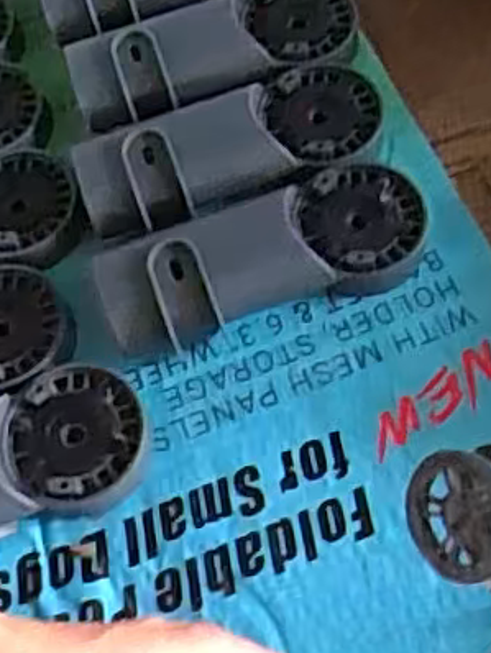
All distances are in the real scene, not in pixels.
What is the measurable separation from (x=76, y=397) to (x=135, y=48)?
197 millimetres

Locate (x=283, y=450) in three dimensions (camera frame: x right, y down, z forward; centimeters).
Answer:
(1.7, 5.6, 44.4)

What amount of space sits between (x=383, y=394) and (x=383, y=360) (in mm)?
17

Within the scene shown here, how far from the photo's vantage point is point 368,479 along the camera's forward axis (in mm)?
436

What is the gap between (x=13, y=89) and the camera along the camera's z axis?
53.0 cm

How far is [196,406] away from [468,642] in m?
0.157

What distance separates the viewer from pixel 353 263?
0.451 metres

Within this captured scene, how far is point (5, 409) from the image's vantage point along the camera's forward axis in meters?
0.443

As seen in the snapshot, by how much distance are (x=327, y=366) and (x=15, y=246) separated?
170 millimetres

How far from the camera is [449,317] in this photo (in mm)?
463

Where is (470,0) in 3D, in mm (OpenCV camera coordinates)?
(137, -198, 554)

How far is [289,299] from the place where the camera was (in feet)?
1.514

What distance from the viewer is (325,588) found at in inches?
16.52

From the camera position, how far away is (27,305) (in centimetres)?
47.6

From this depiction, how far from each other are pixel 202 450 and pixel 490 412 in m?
0.134

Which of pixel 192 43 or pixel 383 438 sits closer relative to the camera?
pixel 383 438

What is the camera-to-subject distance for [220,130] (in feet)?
1.600

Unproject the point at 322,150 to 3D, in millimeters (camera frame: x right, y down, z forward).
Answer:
(40, -92, 482)

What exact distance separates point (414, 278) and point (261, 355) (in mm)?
85
